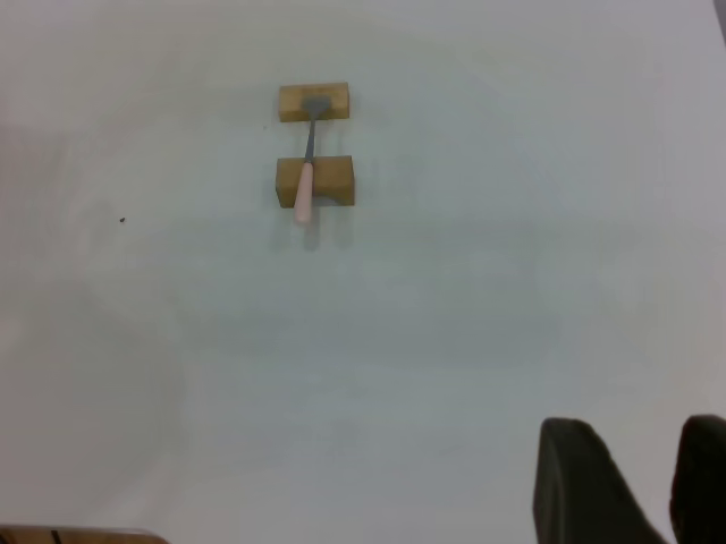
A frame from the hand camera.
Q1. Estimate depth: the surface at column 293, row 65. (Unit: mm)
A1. About 667 mm from the camera.

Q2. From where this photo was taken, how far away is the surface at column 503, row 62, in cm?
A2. Roughly 65.5 cm.

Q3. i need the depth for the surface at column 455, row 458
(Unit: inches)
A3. Roughly 18.7 in from the viewpoint.

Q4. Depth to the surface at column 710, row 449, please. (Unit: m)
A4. Maybe 0.117 m.

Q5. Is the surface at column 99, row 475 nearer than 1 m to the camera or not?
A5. Yes.

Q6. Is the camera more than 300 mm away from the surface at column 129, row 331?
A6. Yes.

